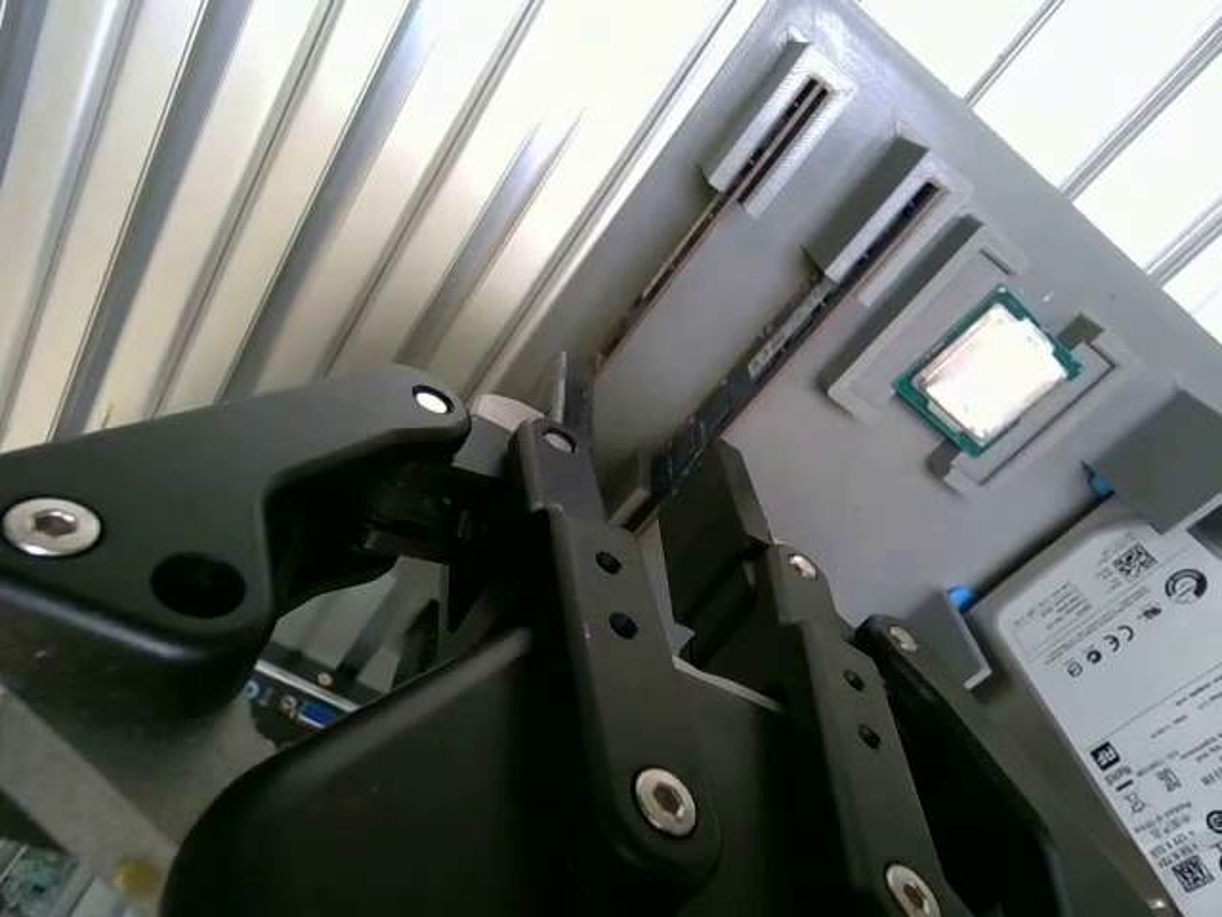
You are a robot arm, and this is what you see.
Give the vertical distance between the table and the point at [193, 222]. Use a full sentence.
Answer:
Relative to the table, the height of the point at [193, 222] is 0.0 inches.
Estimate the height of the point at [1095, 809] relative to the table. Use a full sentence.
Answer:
Measured up from the table, the point at [1095, 809] is at 3.1 inches.
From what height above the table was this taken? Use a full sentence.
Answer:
The camera is 8.1 inches above the table.
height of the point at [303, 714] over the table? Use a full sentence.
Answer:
Measured up from the table, the point at [303, 714] is at 0.9 inches.
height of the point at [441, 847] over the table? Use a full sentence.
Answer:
The point at [441, 847] is 6.8 inches above the table.
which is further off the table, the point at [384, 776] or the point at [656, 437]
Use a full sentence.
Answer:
The one that's higher is the point at [384, 776].
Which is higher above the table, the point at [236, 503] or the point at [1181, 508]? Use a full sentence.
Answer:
Of the point at [236, 503] and the point at [1181, 508], the point at [236, 503] is higher.
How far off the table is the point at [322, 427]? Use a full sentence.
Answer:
Relative to the table, the height of the point at [322, 427] is 5.1 inches.
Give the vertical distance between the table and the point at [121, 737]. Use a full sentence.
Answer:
The point at [121, 737] is 6.7 inches above the table.
